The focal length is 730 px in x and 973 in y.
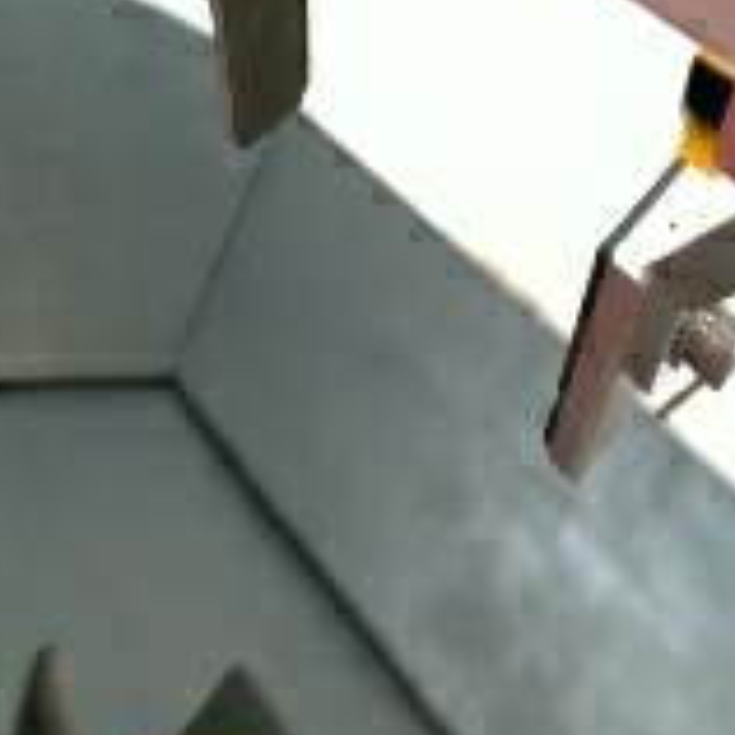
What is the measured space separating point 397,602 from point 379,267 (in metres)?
0.19

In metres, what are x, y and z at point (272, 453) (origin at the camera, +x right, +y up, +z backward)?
(-0.062, -0.042, -0.469)

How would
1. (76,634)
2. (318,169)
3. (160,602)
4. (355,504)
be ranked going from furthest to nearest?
(318,169) → (355,504) → (160,602) → (76,634)

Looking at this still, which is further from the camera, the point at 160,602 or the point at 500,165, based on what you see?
the point at 500,165

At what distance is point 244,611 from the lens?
38.5cm

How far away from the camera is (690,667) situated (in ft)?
1.27

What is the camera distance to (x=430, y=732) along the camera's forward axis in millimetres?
391

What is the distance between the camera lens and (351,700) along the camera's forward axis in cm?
37.7

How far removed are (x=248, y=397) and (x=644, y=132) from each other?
335 millimetres

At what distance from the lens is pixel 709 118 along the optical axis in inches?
18.71

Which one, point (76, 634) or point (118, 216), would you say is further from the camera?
point (118, 216)

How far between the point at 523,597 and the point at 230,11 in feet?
1.10

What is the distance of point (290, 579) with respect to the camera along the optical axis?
42.6 centimetres

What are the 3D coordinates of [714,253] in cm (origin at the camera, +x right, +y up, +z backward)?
(4.8, 1.2, -10.2)

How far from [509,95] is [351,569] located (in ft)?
1.16

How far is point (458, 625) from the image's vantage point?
407mm

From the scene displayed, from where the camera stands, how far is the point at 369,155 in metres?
0.70

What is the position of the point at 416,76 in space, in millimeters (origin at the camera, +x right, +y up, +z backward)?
(45, 201, -677)

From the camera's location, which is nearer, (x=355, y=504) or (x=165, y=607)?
(x=165, y=607)

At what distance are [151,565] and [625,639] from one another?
0.841ft

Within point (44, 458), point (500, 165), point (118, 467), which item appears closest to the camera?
point (44, 458)

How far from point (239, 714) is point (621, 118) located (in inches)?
17.79

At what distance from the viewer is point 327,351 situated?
0.50 meters
